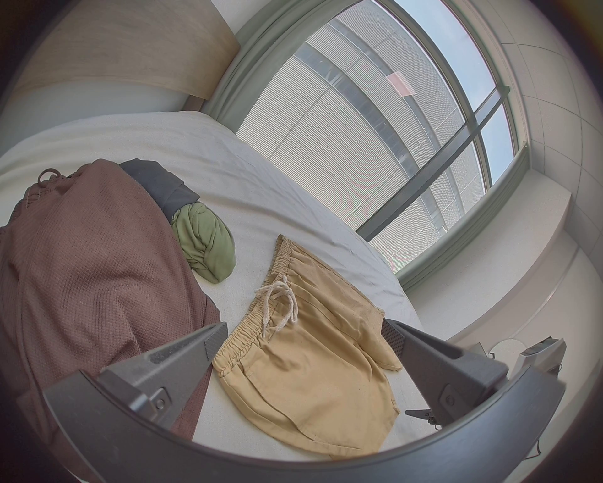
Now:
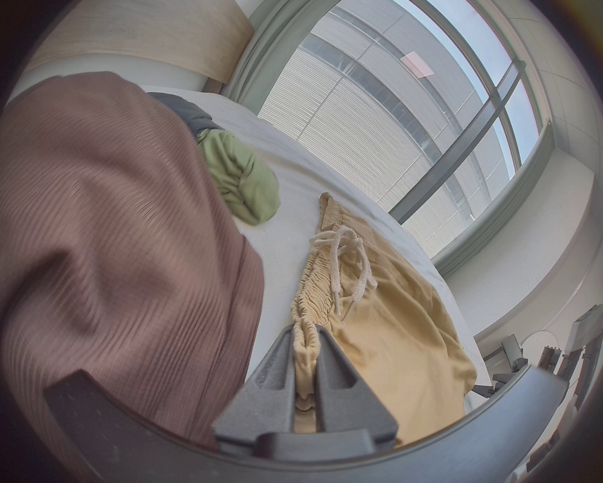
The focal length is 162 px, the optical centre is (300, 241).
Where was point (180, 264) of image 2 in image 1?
[175, 330]
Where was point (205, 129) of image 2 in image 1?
[177, 210]
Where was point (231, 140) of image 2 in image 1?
[198, 219]
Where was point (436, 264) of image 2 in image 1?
[405, 275]
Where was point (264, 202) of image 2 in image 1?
[222, 267]
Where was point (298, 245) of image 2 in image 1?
[247, 295]
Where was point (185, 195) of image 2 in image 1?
[169, 283]
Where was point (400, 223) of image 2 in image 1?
[370, 237]
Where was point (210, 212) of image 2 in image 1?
[185, 289]
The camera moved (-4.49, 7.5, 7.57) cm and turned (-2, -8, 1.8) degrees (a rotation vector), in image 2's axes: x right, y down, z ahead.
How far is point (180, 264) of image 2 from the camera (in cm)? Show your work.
Match in image 1: (175, 330)
Lens distortion: too large to triangulate
Depth by eye ≈ 6.5 cm
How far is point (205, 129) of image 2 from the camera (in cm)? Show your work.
Match in image 1: (177, 210)
Lens distortion: too large to triangulate
Depth by eye ≈ 13.7 cm
